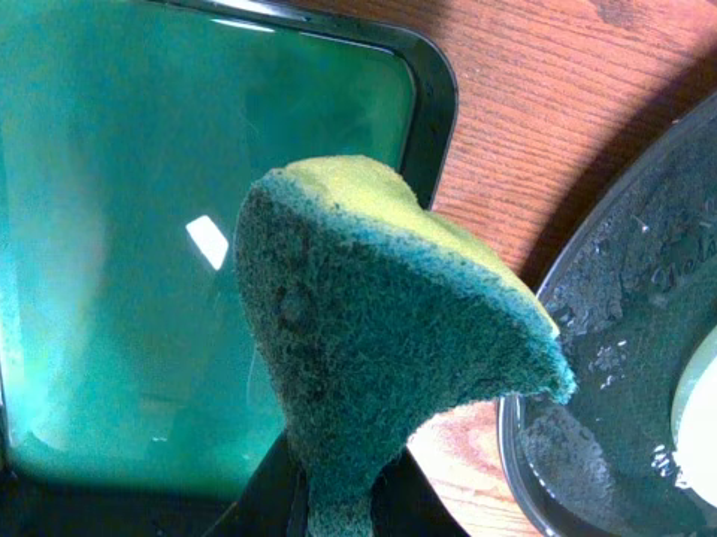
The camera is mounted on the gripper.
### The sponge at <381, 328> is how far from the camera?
~6.6cm.

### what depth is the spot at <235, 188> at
~20.6cm.

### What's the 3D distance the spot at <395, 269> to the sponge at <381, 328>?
~0.9cm.

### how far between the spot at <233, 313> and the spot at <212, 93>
~10.1cm.

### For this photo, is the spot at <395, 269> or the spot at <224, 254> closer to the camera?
The spot at <395, 269>.

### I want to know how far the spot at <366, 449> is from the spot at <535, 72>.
~18.2cm.

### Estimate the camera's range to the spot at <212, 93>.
~18.8cm.

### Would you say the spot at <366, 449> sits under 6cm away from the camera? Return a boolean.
False

